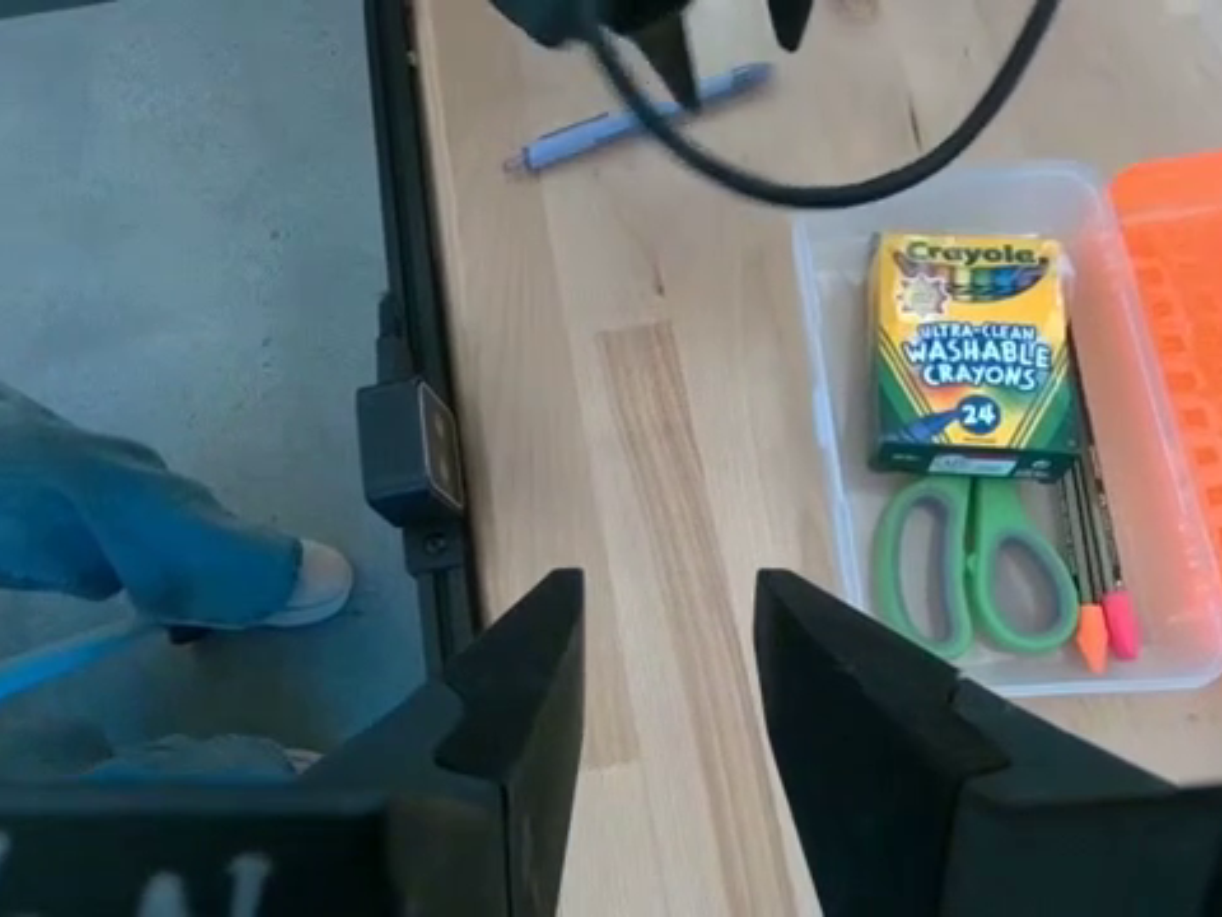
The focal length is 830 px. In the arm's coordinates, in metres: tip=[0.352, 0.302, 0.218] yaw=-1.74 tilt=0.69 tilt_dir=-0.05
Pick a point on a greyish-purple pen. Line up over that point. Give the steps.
Greyish-purple pen: pixel (581, 138)
Where the gripper would land: (691, 690)
Offset right in the image ≈ -0.046 m
Offset up in the image ≈ 0.255 m
Image right, in the arm's axes = (cos(yaw), sin(yaw)) = (cos(-1.74), sin(-1.74)) = (-0.168, -0.986)
Image up, in the arm's axes = (-sin(yaw), cos(yaw)) = (0.986, -0.168)
Move = offset right · image right + offset up · image up = -0.046 · (-0.168, -0.986) + 0.255 · (0.986, -0.168) = (0.259, 0.003) m
New position = tip + move = (0.352, 0.302) + (0.259, 0.003) = (0.611, 0.305) m
Distance to move = √(0.259² + 0.003²) = 0.259 m
Lined up to begin with (within 0.02 m)? 0.259 ≥ 0.02, so no
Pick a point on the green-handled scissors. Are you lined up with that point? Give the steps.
Green-handled scissors: pixel (973, 566)
Where the gripper would land: (691, 690)
Offset right in the image ≈ 0.112 m
Offset up in the image ≈ 0.046 m
Image right, in the arm's axes = (cos(yaw), sin(yaw)) = (cos(-1.74), sin(-1.74)) = (-0.168, -0.986)
Image up, in the arm's axes = (-sin(yaw), cos(yaw)) = (0.986, -0.168)
Move = offset right · image right + offset up · image up = 0.112 · (-0.168, -0.986) + 0.046 · (0.986, -0.168) = (0.027, -0.118) m
New position = tip + move = (0.352, 0.302) + (0.027, -0.118) = (0.379, 0.184) m
Distance to move = √(0.027² + (-0.118)²) = 0.121 m
Lined up (within 0.02 m)? 0.121 ≥ 0.02, so no
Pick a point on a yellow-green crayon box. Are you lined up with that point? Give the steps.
Yellow-green crayon box: pixel (966, 345)
Where the gripper would land: (691, 690)
Offset right in the image ≈ 0.111 m
Offset up in the image ≈ 0.129 m
Image right, in the arm's axes = (cos(yaw), sin(yaw)) = (cos(-1.74), sin(-1.74)) = (-0.168, -0.986)
Image up, in the arm's axes = (-sin(yaw), cos(yaw)) = (0.986, -0.168)
Move = offset right · image right + offset up · image up = 0.111 · (-0.168, -0.986) + 0.129 · (0.986, -0.168) = (0.109, -0.131) m
New position = tip + move = (0.352, 0.302) + (0.109, -0.131) = (0.461, 0.171) m
Distance to move = √(0.109² + (-0.131)²) = 0.170 m
Lined up (within 0.02 m)? 0.170 ≥ 0.02, so no
